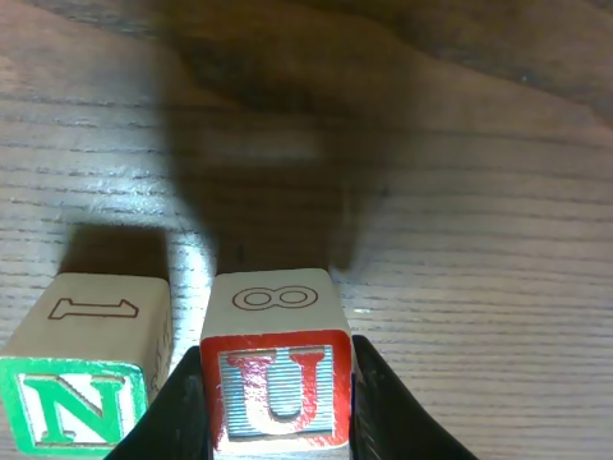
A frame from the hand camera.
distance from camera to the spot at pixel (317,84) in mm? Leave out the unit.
89
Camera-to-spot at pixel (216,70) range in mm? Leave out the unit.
85
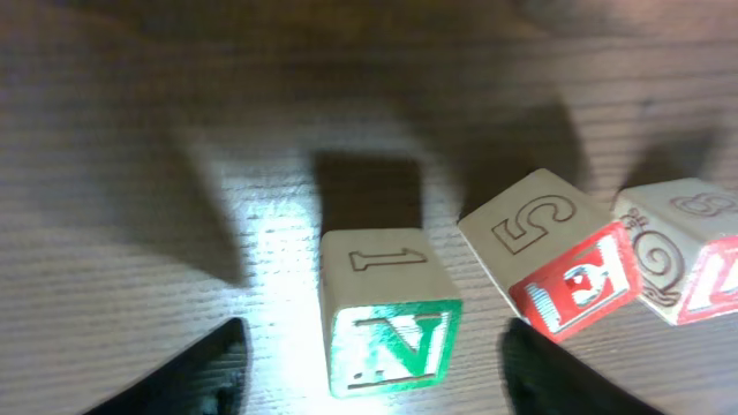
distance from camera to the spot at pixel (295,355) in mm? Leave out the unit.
121
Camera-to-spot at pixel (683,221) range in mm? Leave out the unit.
102
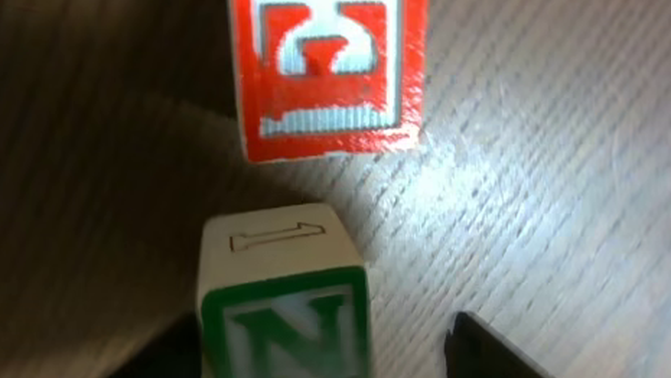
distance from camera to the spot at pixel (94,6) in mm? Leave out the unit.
86
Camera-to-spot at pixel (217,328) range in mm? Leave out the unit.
79
